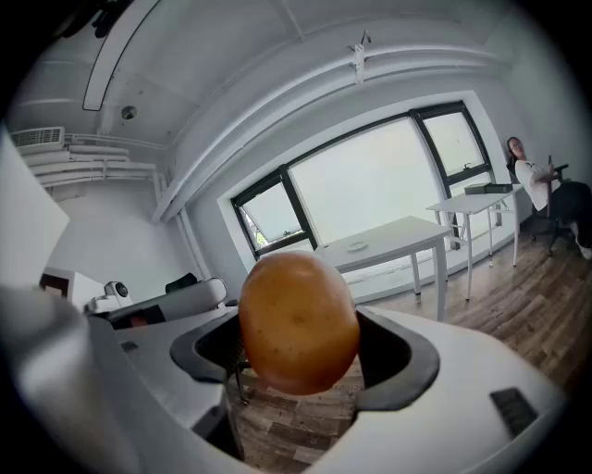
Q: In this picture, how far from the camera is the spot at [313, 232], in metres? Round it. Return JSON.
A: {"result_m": 1.60}
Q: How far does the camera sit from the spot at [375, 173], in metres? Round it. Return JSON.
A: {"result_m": 1.31}
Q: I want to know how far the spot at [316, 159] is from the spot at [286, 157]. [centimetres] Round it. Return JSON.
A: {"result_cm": 35}
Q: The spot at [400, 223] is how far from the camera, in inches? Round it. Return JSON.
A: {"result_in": 36}
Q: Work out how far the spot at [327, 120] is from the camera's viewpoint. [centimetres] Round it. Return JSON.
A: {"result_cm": 104}
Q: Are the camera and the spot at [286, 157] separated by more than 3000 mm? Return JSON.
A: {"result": false}
